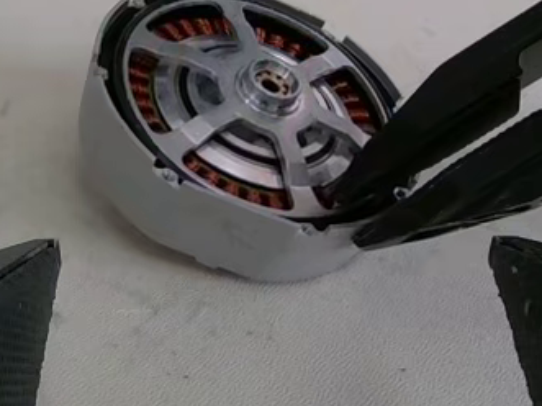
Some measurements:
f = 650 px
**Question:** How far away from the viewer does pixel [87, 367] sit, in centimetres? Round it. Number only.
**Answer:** 14

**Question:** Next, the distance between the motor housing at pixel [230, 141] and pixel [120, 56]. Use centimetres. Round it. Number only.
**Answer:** 4

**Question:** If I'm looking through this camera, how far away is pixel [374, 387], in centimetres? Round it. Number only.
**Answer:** 15

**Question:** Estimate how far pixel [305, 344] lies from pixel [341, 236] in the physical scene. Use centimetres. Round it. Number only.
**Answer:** 3

